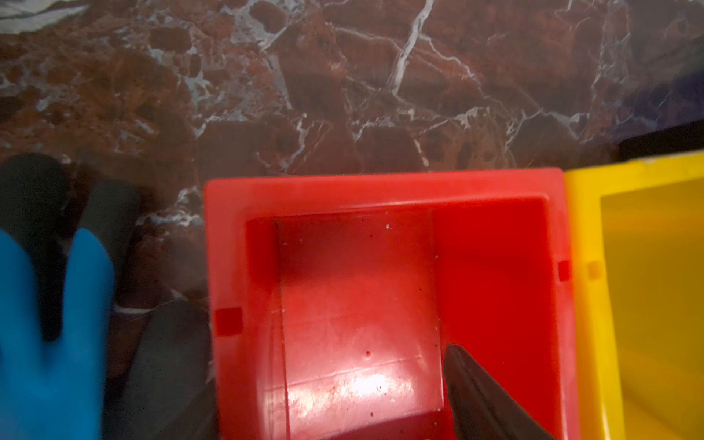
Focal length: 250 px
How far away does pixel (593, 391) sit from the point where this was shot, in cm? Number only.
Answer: 11.0
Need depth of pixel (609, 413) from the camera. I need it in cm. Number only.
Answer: 10.8
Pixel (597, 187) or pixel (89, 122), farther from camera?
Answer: pixel (89, 122)
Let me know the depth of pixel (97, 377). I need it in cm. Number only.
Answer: 10.0
